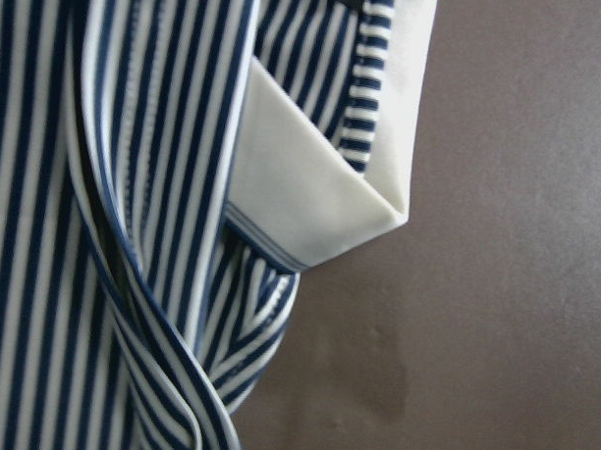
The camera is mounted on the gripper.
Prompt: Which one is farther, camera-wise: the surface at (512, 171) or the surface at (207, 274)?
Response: The surface at (512, 171)

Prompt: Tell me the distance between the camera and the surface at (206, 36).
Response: 12.9 cm

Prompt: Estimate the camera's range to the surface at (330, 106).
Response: 14.6 cm

